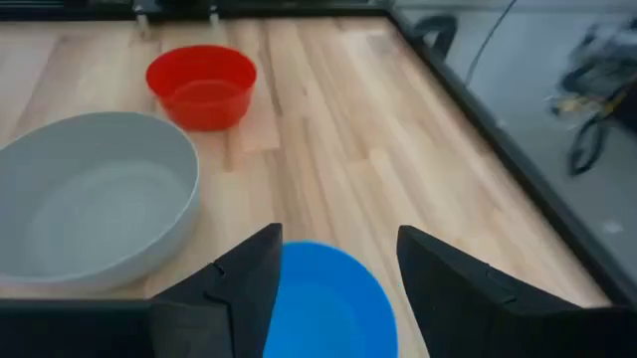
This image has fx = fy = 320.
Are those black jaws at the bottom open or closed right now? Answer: They're open
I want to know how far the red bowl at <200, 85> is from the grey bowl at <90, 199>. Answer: It's about 19.4 cm.
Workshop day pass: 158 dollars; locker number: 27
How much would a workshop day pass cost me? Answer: 158 dollars
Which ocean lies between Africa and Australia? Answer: The Indian Ocean lies between Africa and Australia.
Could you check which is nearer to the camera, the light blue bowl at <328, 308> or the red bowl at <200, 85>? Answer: That would be the light blue bowl.
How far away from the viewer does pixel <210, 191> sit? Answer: Estimated at 31.5 cm.
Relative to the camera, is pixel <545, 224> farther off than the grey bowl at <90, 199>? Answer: Yes
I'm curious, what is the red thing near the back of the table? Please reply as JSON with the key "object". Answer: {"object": "bowl"}
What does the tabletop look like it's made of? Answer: The tabletop looks like it's made of wood.
